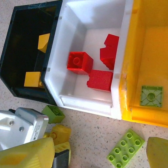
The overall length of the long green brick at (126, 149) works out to 6.3 cm.
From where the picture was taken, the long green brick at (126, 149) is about 23.1 cm away.
